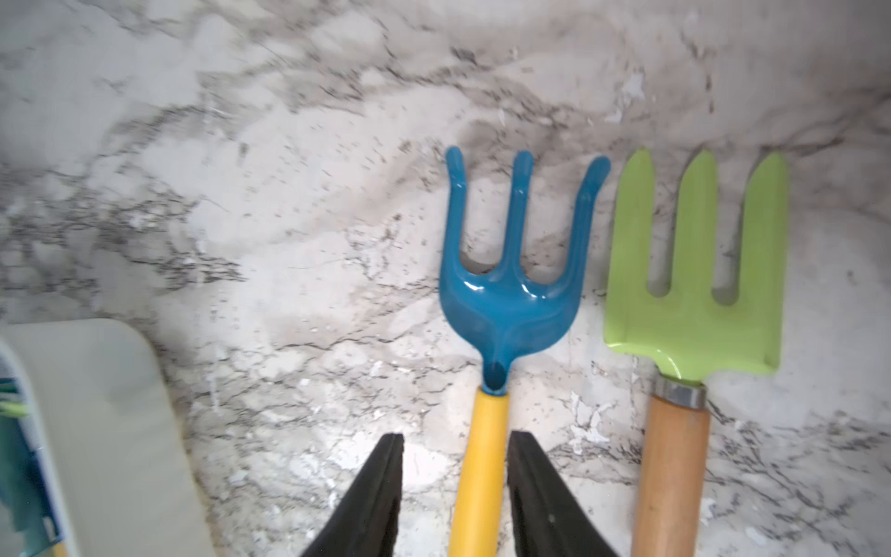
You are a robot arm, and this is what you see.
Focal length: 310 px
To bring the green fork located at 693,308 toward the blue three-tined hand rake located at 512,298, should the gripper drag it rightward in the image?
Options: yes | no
no
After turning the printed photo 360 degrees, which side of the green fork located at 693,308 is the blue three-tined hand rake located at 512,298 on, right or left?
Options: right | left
left
